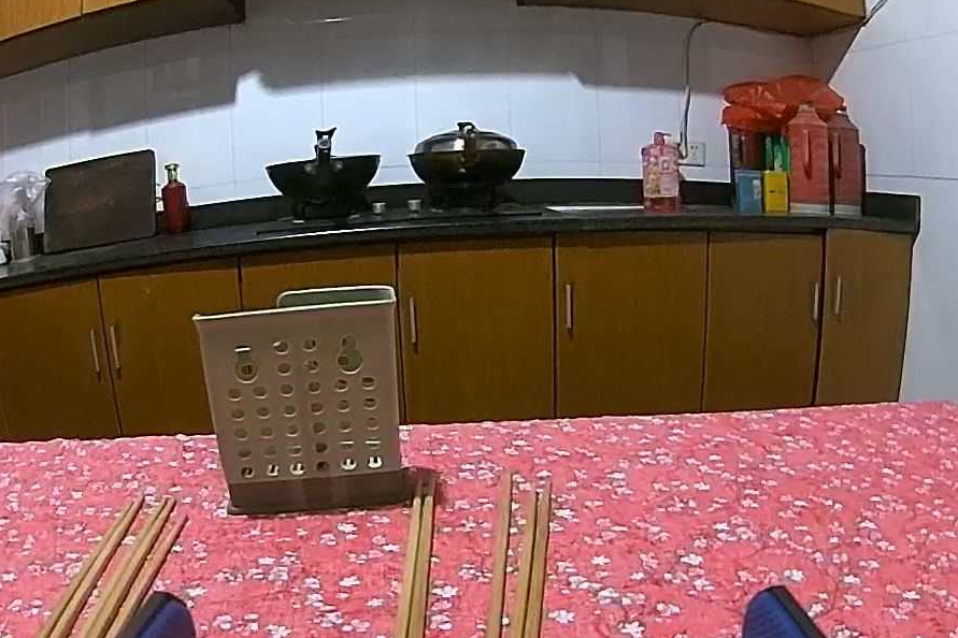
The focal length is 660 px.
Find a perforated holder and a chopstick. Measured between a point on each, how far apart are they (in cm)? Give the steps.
Perforated holder: pixel (299, 376), depth ≈ 42.1 cm
Chopstick: pixel (502, 517), depth ≈ 43.0 cm
Offset in the image plane ≈ 16.1 cm
Depth offset = 43.0 - 42.1 = 0.9 cm
Total distance = √(offset in the image plane² + depth offset²) = √(16.1² + 0.9²) = 16.1 cm
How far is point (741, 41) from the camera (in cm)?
195.6
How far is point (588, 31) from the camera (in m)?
1.907
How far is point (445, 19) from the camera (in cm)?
185.0
